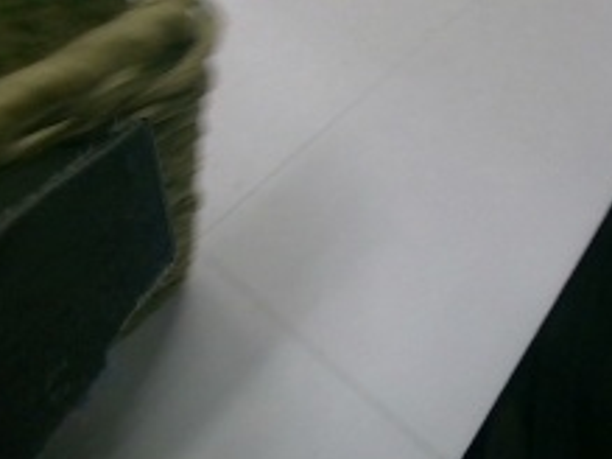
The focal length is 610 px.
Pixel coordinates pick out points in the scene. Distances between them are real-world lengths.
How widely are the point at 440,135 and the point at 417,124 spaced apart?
1.0 cm

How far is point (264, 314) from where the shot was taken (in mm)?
191

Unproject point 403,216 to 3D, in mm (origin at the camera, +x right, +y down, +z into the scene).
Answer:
(36, -5, 217)

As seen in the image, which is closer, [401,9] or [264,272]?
[264,272]

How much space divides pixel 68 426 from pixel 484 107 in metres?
0.19

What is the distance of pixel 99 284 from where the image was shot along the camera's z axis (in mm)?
78

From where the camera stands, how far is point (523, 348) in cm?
20.3

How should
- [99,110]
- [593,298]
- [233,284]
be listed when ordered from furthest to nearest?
[593,298] > [233,284] > [99,110]

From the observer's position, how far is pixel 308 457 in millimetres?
175

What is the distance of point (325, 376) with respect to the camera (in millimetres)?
186

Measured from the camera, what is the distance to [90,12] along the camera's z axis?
11.1cm

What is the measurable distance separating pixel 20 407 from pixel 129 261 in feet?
0.07

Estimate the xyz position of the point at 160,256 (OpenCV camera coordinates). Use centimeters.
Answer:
(-2.0, 0.4, 9.0)

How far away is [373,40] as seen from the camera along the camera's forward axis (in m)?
0.25

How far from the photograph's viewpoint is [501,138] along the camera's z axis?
0.801 ft

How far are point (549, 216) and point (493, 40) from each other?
0.309 ft

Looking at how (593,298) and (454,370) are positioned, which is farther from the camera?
(593,298)

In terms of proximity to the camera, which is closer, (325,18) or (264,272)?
(264,272)

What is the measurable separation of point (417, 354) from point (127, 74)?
0.14 m

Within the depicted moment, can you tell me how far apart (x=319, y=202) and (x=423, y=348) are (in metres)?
0.06

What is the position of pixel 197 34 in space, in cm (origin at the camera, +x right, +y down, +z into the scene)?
(-1.5, -2.8, 8.9)

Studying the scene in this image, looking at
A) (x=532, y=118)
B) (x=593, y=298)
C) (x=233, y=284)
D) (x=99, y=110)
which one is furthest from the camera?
(x=532, y=118)

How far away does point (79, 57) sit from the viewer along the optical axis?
0.259 ft
